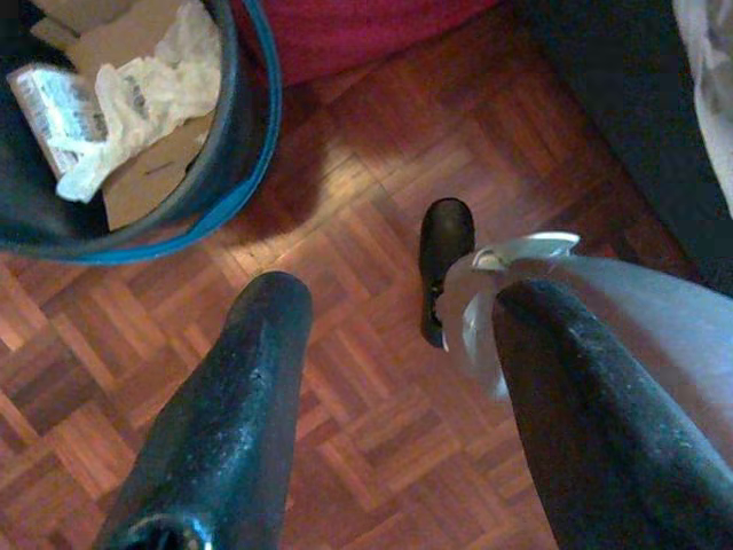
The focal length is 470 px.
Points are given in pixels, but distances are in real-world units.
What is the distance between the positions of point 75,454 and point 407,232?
0.569 meters

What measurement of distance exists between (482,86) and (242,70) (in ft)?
1.162

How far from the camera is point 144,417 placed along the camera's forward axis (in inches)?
25.58

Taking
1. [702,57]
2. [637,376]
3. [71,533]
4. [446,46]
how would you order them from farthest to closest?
[71,533], [446,46], [702,57], [637,376]

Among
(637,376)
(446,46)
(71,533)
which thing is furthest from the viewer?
(71,533)

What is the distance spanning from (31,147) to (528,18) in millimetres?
566

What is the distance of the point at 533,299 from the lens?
0.294 feet

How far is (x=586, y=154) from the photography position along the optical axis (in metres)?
0.594

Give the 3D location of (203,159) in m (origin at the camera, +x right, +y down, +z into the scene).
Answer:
(-0.116, -0.082, 0.329)

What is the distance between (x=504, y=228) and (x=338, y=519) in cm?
47.1

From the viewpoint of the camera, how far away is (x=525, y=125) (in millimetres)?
593

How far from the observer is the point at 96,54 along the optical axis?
1.456ft

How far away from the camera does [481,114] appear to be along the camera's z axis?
0.594 meters

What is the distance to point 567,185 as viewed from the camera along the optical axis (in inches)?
23.60

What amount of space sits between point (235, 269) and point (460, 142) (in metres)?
0.345

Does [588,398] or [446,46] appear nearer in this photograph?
[588,398]

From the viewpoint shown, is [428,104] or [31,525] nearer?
[428,104]

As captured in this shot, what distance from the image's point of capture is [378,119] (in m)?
0.599

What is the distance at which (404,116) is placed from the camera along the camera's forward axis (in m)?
0.597

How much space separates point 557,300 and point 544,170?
0.569m

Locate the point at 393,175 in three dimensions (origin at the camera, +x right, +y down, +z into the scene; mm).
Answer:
(37, -130, 607)

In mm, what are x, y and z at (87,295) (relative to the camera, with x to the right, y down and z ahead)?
(-384, 28, 634)

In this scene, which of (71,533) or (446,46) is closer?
(446,46)
